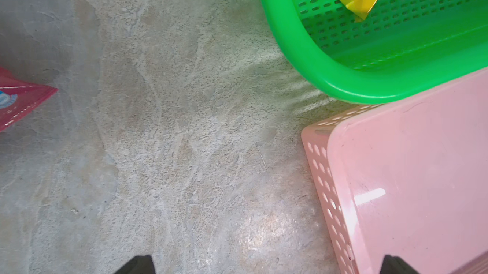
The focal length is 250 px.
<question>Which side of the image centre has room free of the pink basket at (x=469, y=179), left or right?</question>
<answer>left</answer>
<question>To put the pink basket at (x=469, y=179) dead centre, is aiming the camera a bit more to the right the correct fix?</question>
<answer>yes</answer>
